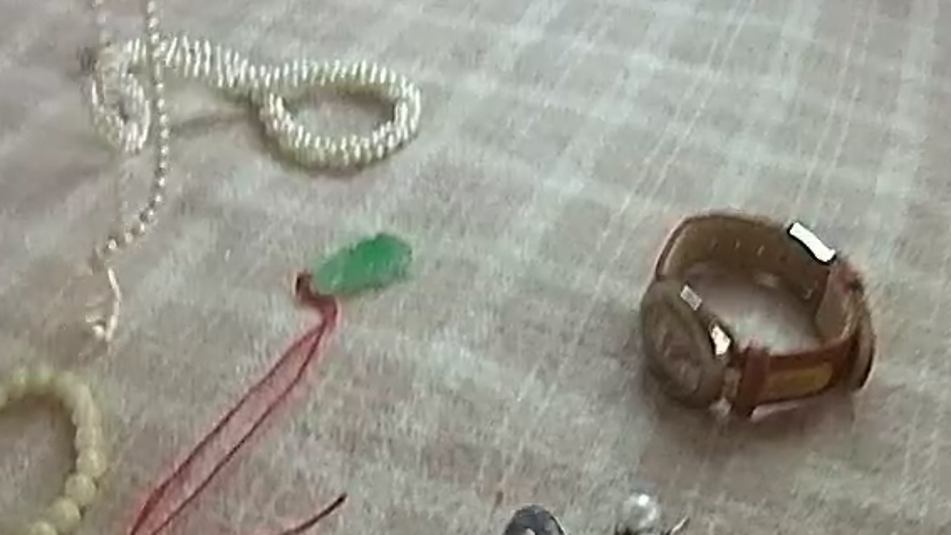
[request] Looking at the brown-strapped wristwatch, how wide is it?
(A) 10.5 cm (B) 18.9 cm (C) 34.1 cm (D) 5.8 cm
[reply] (D) 5.8 cm
